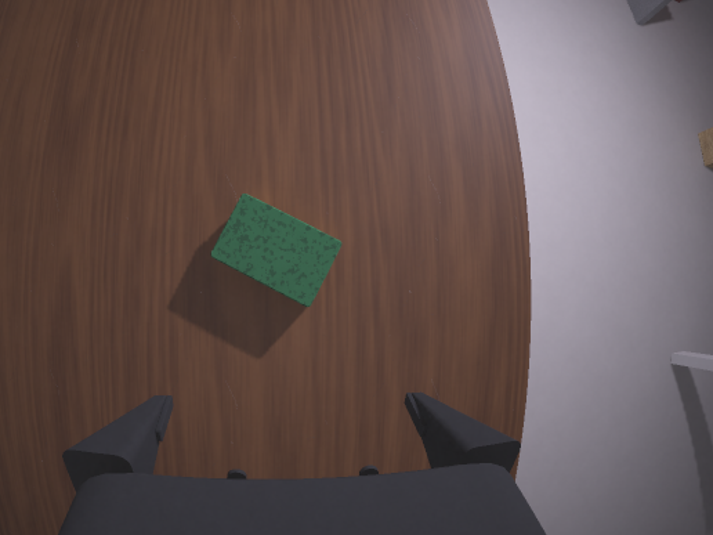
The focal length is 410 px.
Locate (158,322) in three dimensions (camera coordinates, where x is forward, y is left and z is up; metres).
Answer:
(0.339, 0.178, -0.051)

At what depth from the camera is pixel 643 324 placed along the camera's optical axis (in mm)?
1404

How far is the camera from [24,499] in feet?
0.987

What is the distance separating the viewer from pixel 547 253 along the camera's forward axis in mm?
1351

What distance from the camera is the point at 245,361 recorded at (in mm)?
349

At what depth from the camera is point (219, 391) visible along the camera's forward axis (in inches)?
13.52

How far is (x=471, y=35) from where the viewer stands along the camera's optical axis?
15.83 inches

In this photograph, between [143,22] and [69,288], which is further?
[143,22]

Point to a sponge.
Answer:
[277,249]

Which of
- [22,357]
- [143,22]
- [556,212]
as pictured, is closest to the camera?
[22,357]

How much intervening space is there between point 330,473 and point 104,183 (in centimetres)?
35.5

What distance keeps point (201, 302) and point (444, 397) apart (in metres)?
0.241

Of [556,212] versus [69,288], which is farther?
[556,212]

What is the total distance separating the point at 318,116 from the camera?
371 mm

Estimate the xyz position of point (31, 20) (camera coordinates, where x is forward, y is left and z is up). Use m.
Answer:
(0.334, 0.386, 0.325)

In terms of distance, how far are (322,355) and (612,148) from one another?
1.629 metres

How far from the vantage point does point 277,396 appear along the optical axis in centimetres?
35.1

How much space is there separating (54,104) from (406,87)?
37.6cm
